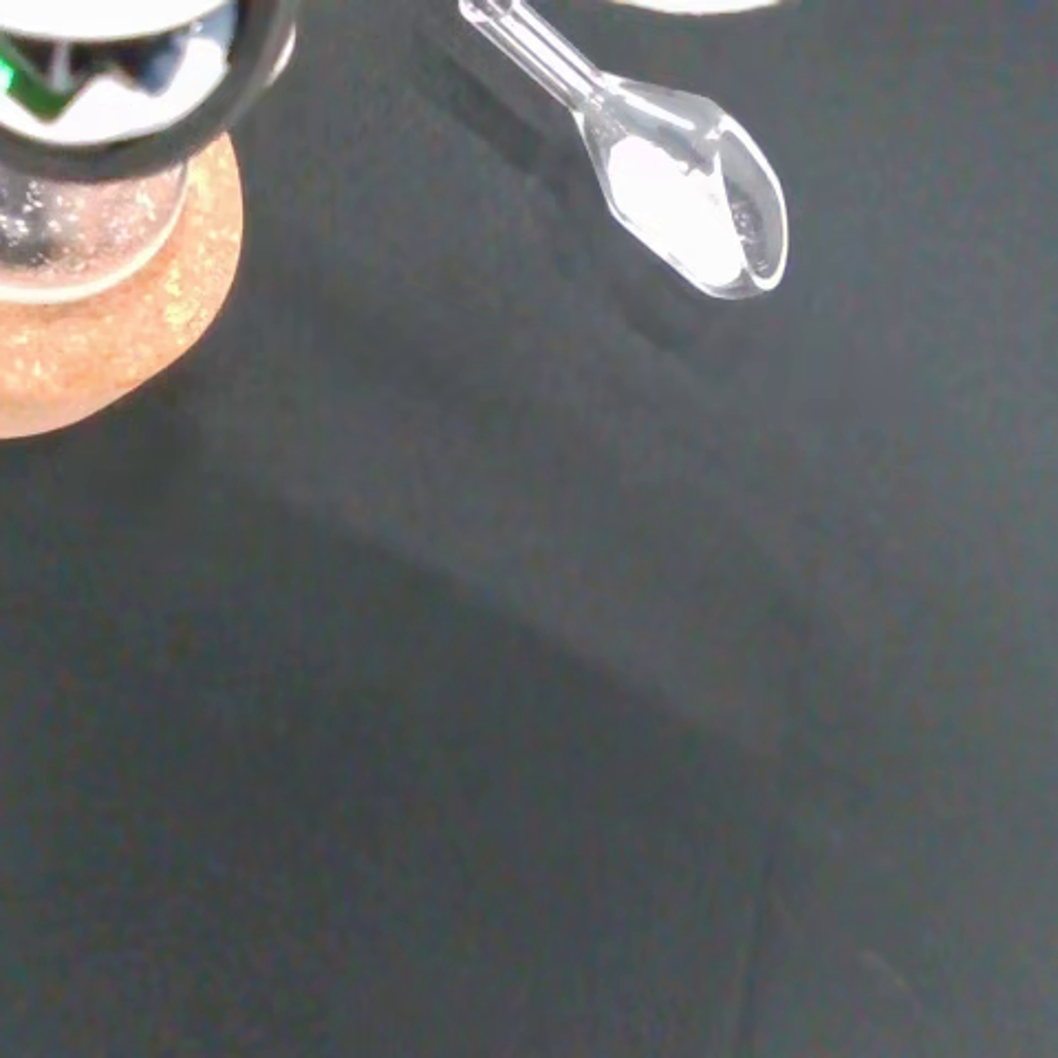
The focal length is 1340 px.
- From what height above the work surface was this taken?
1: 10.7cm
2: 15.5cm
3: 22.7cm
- 3: 22.7cm
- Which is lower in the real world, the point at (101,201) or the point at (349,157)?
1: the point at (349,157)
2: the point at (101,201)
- 1: the point at (349,157)
